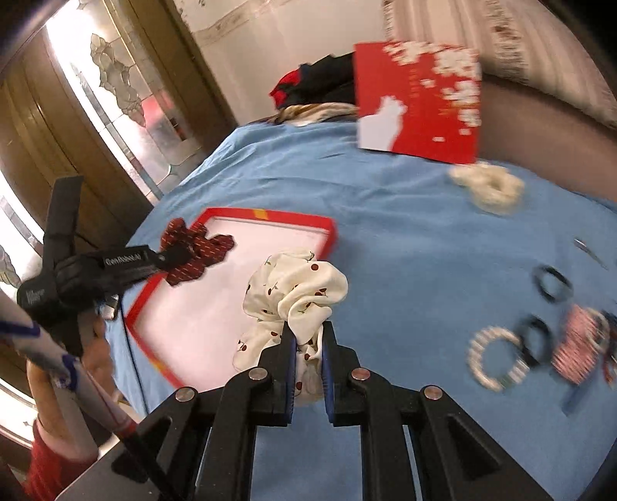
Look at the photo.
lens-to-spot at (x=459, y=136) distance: 0.301 m
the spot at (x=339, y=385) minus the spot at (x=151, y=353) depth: -0.198 m
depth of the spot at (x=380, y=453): 0.044 m
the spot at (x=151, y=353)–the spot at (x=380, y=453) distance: 0.340 m
